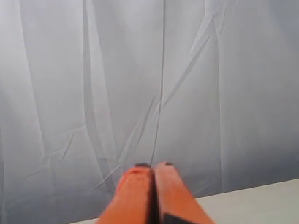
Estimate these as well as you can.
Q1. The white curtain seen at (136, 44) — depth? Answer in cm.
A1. 76.1 cm

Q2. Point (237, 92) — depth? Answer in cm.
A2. 84.8 cm

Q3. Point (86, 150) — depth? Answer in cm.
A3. 79.6 cm

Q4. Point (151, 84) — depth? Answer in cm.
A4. 79.4 cm

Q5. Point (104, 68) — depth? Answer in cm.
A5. 75.5 cm

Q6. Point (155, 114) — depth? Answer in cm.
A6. 81.7 cm

